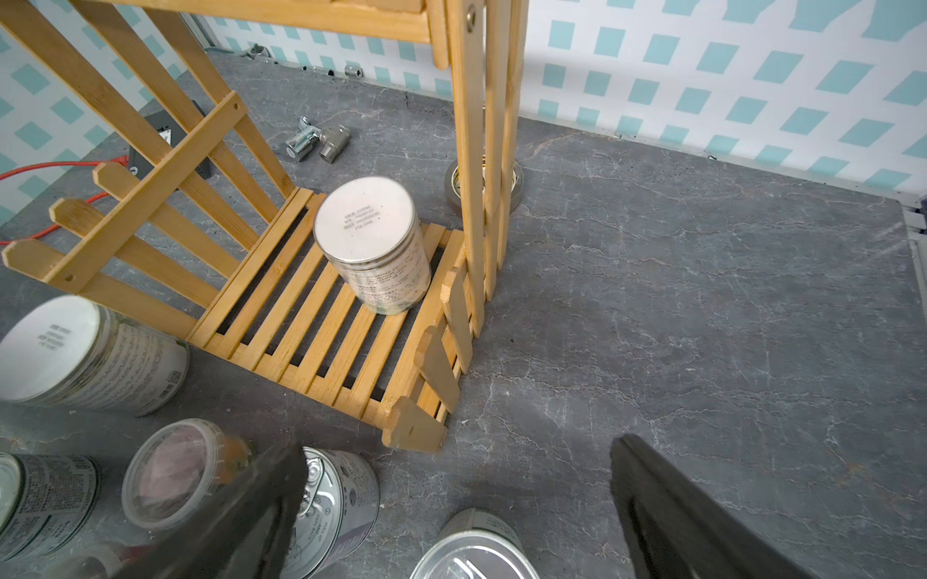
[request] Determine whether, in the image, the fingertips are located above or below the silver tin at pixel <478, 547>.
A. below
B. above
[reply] B.
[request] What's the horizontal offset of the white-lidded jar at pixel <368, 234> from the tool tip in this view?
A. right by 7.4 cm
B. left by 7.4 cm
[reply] B.
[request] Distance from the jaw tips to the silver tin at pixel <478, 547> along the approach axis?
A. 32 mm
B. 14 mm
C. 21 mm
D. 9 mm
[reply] A.
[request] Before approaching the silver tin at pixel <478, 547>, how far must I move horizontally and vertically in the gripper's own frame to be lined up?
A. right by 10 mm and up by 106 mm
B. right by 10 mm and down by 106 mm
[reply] B.
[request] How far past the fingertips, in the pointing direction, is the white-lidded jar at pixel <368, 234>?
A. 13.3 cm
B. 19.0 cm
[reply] B.
